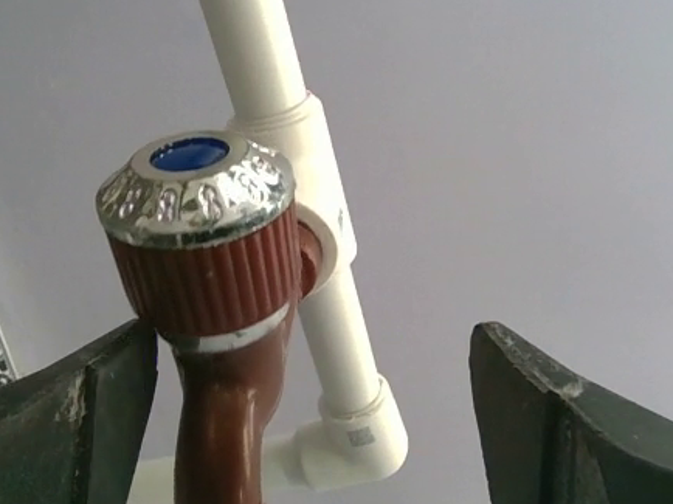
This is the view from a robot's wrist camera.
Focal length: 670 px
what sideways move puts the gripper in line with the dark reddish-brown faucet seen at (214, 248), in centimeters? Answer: Close to 1.5 cm left.
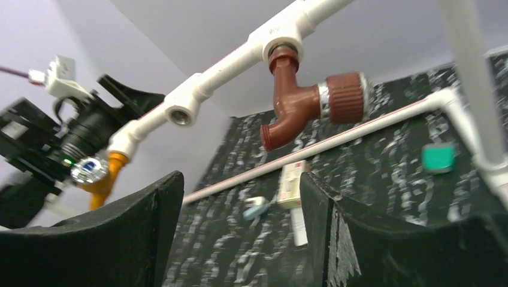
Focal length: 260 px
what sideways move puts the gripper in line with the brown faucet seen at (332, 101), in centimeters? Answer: Close to 6.1 cm right.
